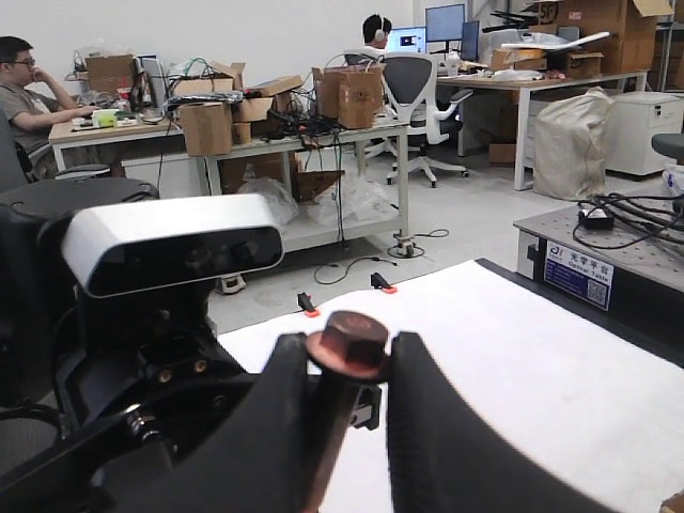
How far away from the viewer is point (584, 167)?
3.568m

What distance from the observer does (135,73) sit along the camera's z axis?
11.936 ft

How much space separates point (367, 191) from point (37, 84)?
2325 mm

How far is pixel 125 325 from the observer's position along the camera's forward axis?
0.194 m

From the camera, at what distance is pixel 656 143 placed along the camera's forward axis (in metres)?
3.521

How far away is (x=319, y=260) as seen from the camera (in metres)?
2.951

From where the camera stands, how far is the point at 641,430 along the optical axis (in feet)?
1.646

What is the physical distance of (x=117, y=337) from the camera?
193 millimetres

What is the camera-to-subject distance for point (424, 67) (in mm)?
3740

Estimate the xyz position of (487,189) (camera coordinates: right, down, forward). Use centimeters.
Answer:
(109.9, -33.4, 405.9)

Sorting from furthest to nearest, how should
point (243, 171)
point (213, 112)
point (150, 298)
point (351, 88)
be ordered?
point (243, 171) → point (351, 88) → point (213, 112) → point (150, 298)

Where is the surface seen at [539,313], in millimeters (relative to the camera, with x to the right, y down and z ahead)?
(265, 111, 720)

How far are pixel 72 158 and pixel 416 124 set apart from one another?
2520 millimetres

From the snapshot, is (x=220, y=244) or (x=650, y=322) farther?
(x=650, y=322)

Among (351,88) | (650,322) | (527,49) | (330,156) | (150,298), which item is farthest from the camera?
(527,49)

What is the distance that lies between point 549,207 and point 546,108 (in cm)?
71.7

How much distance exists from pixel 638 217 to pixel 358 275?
195.2cm

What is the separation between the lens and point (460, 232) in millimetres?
3250

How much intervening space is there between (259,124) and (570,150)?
2.178 meters

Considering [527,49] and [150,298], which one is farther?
[527,49]

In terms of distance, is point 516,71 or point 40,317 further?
point 516,71

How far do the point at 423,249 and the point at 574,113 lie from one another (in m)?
1.551

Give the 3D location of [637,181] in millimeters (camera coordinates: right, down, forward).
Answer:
(2186, -387, 3950)
